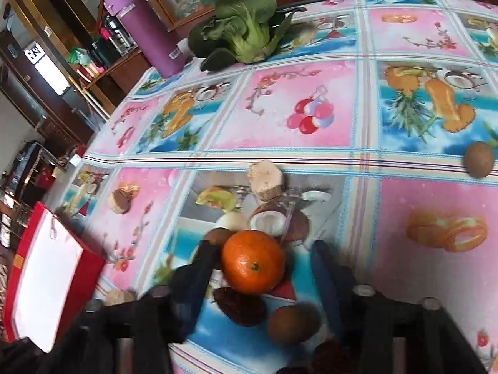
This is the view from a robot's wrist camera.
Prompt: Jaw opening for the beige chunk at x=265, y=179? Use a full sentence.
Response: Edge to edge, the beige chunk at x=265, y=179 spans 2.2 cm.

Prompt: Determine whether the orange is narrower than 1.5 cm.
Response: no

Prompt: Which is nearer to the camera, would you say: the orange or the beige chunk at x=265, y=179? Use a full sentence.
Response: Of the two, the orange and the beige chunk at x=265, y=179, the one nearest the camera is the orange.

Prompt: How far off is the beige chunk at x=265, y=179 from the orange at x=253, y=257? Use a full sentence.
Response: Measured in 3D, the distance from the orange at x=253, y=257 to the beige chunk at x=265, y=179 is 5.8 cm.

